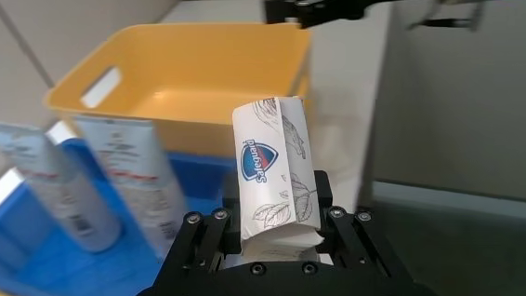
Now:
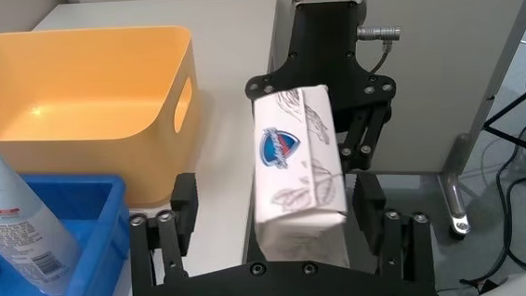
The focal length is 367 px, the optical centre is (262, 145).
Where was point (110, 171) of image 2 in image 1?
[227, 155]
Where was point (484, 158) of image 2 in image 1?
out of view
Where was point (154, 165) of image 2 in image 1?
hidden
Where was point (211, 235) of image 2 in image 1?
hidden
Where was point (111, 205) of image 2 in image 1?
hidden
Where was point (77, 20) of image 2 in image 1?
[196, 16]
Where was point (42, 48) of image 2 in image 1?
[175, 39]
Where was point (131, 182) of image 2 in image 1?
hidden
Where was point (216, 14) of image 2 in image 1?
hidden
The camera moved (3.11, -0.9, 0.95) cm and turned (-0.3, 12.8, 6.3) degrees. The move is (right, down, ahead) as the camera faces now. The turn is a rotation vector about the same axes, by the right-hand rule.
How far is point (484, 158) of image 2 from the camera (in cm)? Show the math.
In image 1: out of view, so can't triangulate
Depth ≈ 154.3 cm
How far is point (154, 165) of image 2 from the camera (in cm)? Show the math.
In image 1: hidden, so can't triangulate
Depth ≈ 37.0 cm
